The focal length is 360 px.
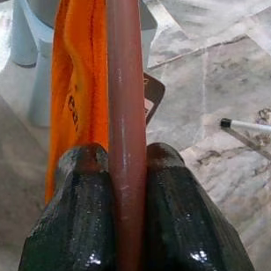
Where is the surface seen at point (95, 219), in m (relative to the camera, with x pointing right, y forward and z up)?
(-0.007, 0.060, -0.014)

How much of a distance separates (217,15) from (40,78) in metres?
0.813

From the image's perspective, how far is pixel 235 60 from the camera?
1.248 m

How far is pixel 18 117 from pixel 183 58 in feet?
1.870

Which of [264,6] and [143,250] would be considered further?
[264,6]

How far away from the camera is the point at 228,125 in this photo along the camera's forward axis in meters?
1.064

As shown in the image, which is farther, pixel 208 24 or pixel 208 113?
pixel 208 24

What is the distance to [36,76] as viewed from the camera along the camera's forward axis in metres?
0.828

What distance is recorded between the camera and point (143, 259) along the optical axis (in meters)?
0.067

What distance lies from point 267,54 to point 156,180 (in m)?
1.346

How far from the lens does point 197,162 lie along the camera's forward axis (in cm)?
98.8

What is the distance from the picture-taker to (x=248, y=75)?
1.222 meters

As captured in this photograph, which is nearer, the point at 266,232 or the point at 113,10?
the point at 113,10

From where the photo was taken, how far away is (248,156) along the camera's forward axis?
1.041 meters

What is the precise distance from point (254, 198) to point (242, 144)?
0.166m

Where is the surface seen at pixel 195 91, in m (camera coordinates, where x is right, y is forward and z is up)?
(0.184, 1.126, 0.136)

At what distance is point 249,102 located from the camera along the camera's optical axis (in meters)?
1.154
